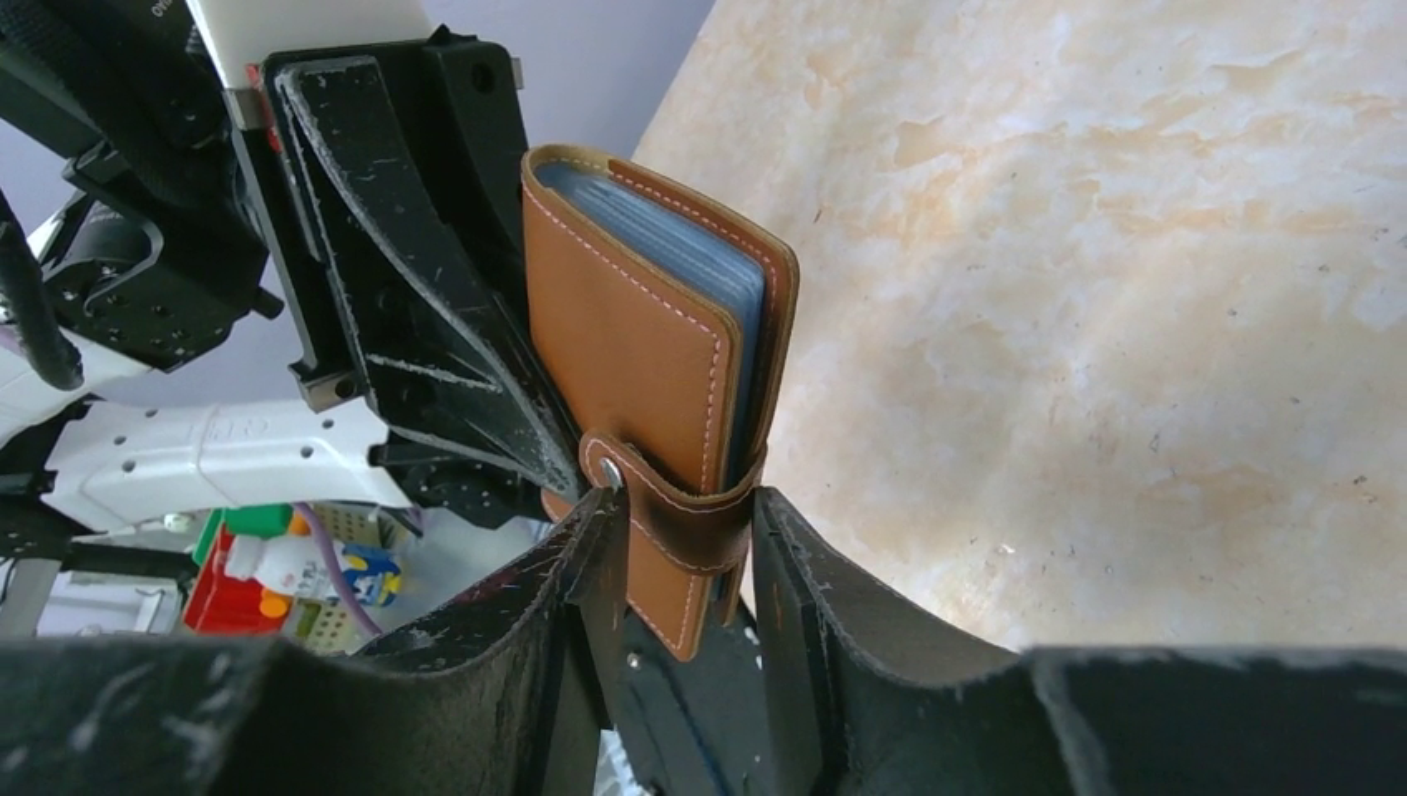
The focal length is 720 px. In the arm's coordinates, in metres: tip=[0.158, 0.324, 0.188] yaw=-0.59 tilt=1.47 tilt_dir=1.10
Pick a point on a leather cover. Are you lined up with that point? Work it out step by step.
Leather cover: pixel (637, 344)
Where the gripper would land if it went straight down: (684, 501)
Offset right in the picture ≈ 0.015 m, after correcting for the viewing angle (in raw pixels, the point is left of the landing spot)
Offset up in the picture ≈ 0.021 m
Picture right, in the arm's axes = (cos(yaw), sin(yaw)) = (cos(-0.59), sin(-0.59)) = (0.831, -0.556)
Picture up, in the arm's axes = (-sin(yaw), cos(yaw)) = (0.556, 0.831)
Move = offset right × picture right + offset up × picture up = 0.015 × (0.831, -0.556) + 0.021 × (0.556, 0.831) = (0.024, 0.009) m
New position = tip + move = (0.158, 0.324) + (0.024, 0.009) = (0.182, 0.333) m
Length of the move = √(0.024² + 0.009²) = 0.026 m
Lined up (within 0.02 m)? 0.026 ≥ 0.02, so no
